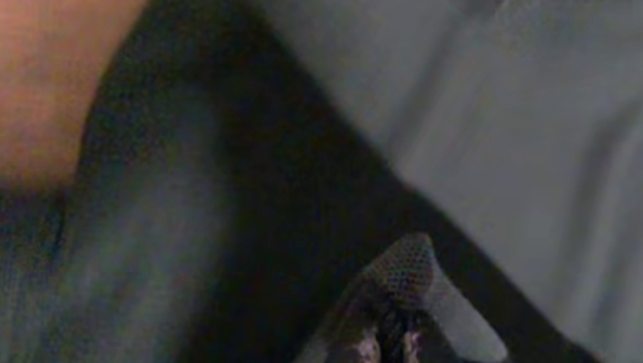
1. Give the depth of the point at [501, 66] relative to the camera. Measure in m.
about 0.23 meters
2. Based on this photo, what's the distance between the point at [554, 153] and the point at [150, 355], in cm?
about 18 centimeters
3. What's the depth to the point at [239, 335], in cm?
about 19 centimeters
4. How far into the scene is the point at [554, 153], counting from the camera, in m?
about 0.24 meters
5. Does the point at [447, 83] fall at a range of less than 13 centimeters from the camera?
no
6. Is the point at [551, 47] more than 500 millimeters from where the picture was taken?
no
